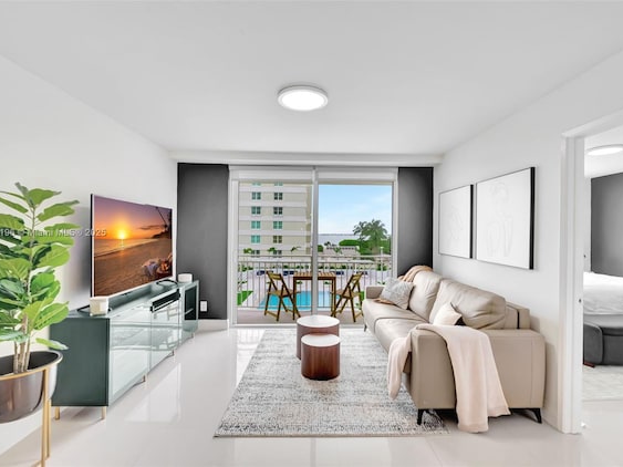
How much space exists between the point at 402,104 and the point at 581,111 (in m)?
1.20

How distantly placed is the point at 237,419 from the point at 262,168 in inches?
126

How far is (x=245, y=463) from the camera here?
1.93m

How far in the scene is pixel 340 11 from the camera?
1.50m

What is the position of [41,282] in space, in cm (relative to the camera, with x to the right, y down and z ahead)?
(-158, 29, 187)

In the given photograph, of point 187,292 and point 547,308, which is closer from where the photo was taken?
point 547,308

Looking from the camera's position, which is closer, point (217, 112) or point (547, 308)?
point (547, 308)

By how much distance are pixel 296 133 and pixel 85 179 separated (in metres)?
1.97

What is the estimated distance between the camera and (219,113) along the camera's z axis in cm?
285

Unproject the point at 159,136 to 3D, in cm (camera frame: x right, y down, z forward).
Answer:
(-173, -111, 363)

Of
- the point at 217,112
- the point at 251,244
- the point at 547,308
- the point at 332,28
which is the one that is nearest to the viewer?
the point at 332,28

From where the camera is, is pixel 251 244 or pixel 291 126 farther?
pixel 251 244

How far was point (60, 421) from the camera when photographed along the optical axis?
7.83ft

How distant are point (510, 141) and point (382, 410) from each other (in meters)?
2.56

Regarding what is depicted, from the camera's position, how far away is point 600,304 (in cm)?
352

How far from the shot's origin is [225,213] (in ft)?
15.0

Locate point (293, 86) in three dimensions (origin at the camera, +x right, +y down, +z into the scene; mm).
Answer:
(-126, -1055, 2261)

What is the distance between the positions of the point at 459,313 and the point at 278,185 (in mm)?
3018

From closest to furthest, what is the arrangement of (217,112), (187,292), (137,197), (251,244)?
1. (217,112)
2. (137,197)
3. (187,292)
4. (251,244)

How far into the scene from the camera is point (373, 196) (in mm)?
4749

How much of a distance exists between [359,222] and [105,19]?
147 inches

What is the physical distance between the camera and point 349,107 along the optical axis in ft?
8.77

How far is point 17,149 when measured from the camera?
210 cm
